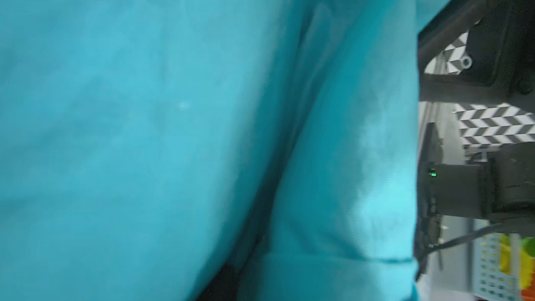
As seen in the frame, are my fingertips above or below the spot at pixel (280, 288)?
above

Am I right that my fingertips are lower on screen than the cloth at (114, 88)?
yes

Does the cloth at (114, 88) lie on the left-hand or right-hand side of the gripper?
left

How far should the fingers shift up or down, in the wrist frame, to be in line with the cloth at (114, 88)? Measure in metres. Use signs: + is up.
0.069

